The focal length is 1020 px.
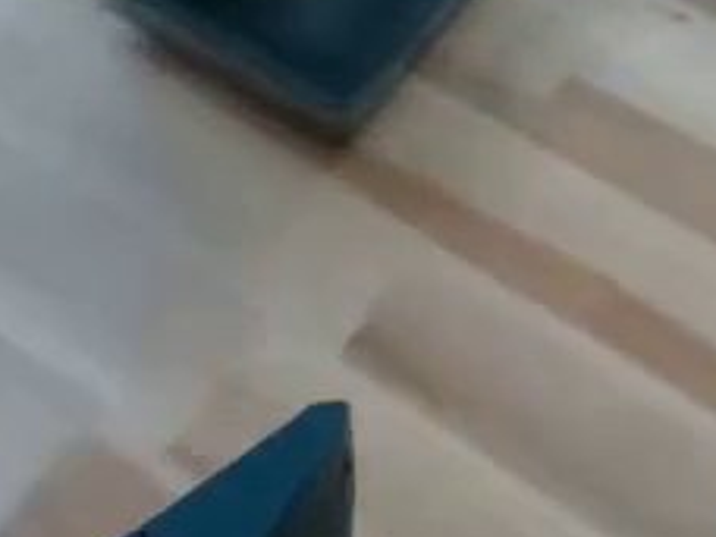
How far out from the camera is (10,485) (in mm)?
272

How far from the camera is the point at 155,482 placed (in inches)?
10.64

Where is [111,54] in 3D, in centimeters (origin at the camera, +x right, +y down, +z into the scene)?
(-7.6, -6.7, 32.7)

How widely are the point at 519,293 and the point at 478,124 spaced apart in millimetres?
57

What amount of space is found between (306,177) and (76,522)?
0.114m

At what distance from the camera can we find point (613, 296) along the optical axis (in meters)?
0.284

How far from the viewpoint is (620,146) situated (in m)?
0.303

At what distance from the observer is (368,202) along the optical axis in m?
0.301

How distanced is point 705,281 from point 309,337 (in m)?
0.114

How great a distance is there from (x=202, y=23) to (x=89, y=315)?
0.282 ft

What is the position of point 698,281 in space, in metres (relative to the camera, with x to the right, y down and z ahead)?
(0.098, 0.004, 0.284)

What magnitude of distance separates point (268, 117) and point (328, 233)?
4.4cm

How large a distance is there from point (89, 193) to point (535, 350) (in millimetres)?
138

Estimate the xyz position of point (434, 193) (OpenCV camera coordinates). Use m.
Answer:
(0.024, -0.022, 0.300)

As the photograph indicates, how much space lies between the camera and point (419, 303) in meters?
0.286

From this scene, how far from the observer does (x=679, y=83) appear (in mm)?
311

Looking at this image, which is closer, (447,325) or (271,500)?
(271,500)

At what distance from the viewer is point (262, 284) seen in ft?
0.957

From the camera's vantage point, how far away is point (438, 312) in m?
0.285
